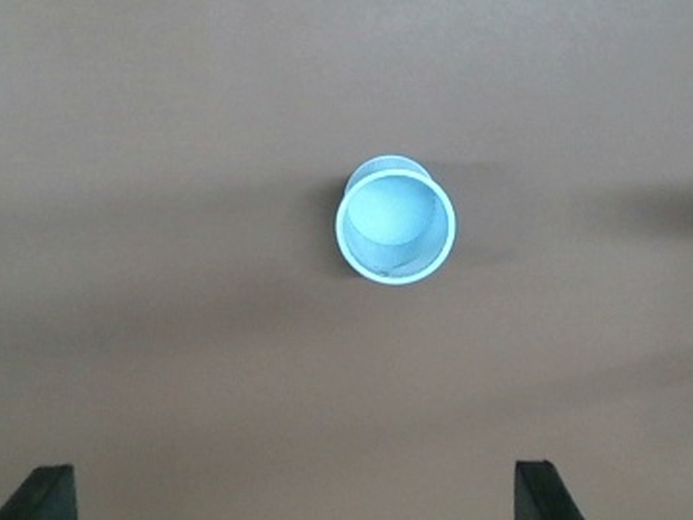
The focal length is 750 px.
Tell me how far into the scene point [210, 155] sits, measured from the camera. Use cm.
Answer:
65.3 centimetres.
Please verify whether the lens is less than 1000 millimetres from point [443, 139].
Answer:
Yes.
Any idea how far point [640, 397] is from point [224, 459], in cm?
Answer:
I'd say 39.5 centimetres.
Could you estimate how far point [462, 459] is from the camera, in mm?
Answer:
About 720 millimetres.
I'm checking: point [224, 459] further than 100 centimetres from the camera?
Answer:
No.
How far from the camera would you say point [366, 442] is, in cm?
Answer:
Somewhere near 71.7 centimetres.
